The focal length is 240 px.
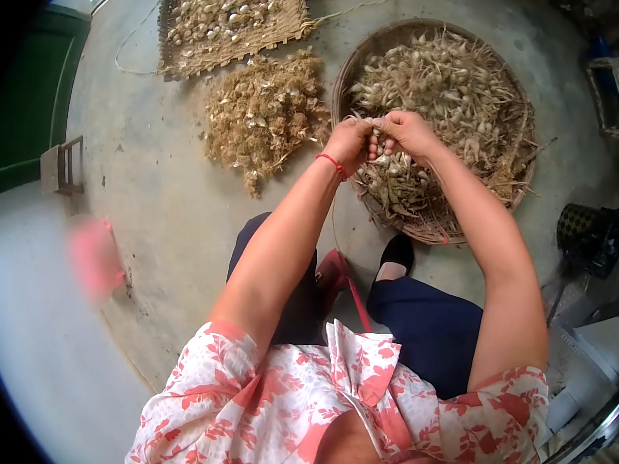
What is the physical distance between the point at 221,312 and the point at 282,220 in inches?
5.38

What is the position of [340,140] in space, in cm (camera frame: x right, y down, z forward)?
(4.5, -13.6, 33.5)

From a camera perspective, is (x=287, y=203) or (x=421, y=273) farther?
(x=421, y=273)

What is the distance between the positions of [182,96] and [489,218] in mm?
760

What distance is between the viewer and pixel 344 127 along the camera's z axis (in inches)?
13.51

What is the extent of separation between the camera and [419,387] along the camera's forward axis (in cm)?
19.9

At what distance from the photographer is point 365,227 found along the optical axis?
599 millimetres

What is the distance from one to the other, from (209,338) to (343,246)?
464 mm

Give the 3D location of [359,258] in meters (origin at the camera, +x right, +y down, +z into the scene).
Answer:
(0.128, 0.069, 0.607)

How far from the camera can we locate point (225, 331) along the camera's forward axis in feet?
0.723

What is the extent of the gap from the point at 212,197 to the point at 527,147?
0.914 metres

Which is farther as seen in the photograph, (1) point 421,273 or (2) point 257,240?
(1) point 421,273

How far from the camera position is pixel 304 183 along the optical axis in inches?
12.74

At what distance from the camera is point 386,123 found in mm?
345

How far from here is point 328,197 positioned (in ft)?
1.110

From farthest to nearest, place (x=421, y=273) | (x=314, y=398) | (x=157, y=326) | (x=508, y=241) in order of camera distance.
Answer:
(x=157, y=326) → (x=421, y=273) → (x=508, y=241) → (x=314, y=398)

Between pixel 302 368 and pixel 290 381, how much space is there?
2.0 cm

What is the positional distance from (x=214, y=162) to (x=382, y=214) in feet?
1.458

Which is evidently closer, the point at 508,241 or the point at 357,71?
the point at 508,241

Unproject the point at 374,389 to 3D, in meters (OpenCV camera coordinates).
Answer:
(0.061, 0.161, 0.197)

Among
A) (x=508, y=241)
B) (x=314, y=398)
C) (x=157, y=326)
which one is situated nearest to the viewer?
(x=314, y=398)

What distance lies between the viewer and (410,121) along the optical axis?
12.84 inches

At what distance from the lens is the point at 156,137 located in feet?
1.874
